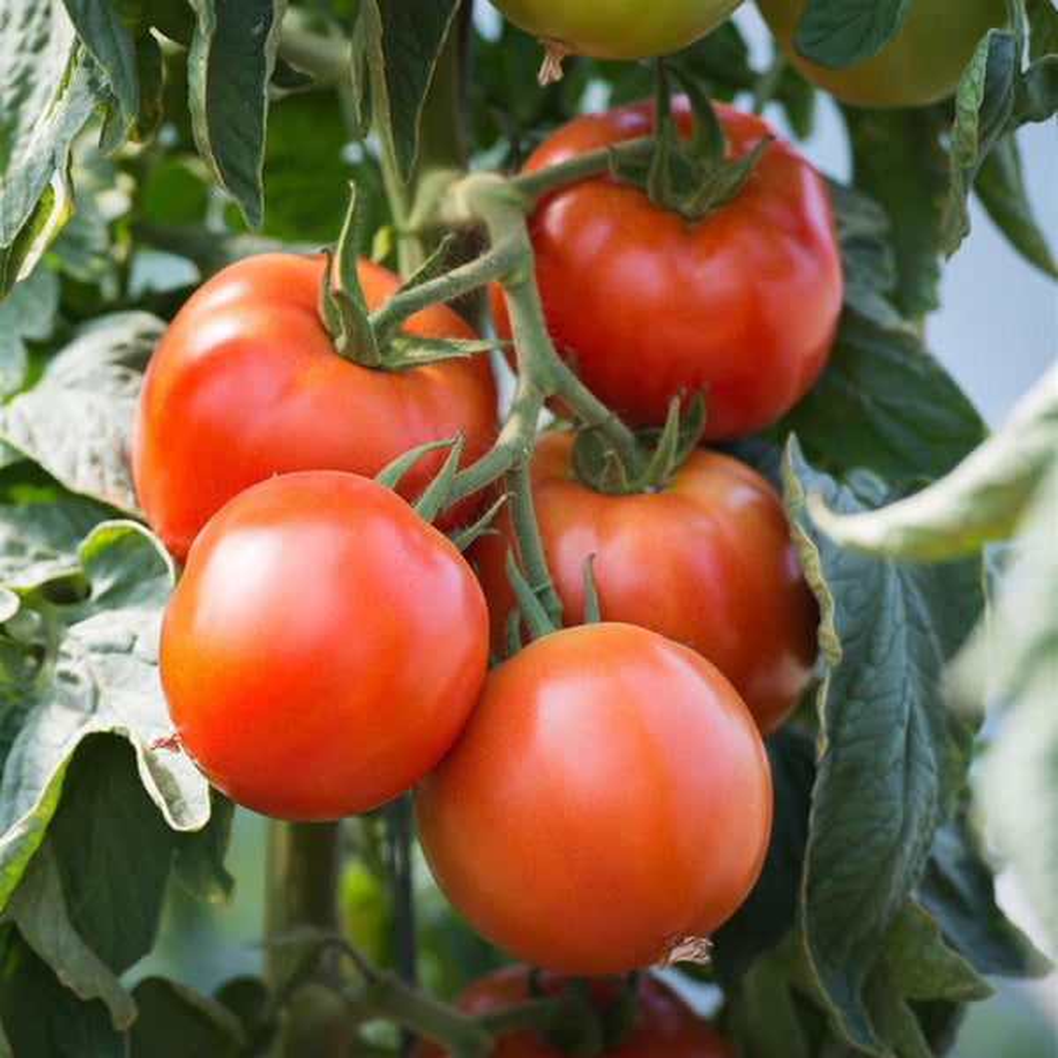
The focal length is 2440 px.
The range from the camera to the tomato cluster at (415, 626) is 44.6 cm.
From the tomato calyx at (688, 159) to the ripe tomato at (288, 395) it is 12.1 cm.
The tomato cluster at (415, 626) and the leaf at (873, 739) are 11.7 cm apart.
